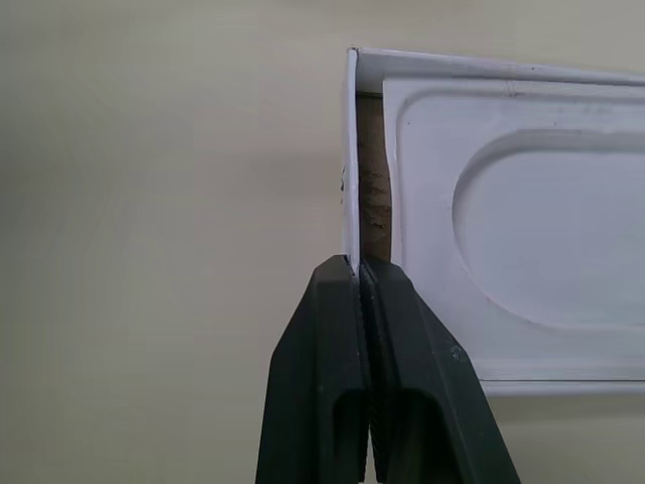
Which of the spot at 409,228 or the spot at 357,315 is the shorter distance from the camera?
The nearer to the camera, of the spot at 409,228 and the spot at 357,315, is the spot at 357,315.
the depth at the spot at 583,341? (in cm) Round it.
Judging by eye, the spot at 583,341 is 10 centimeters from the camera.
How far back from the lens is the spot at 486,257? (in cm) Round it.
From the viewpoint of this photo, the spot at 486,257 is 11 centimeters away.
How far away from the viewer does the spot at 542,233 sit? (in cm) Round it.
The camera's distance to the spot at 542,233 comes out to 11 centimeters.
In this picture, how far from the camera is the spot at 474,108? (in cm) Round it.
The spot at 474,108 has a depth from the camera of 12 centimeters.
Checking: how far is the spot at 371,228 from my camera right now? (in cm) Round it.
Looking through the camera, the spot at 371,228 is about 10 centimeters away.
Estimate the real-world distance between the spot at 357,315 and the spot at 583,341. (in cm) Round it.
Taking depth into account, the spot at 357,315 and the spot at 583,341 are 7 centimeters apart.
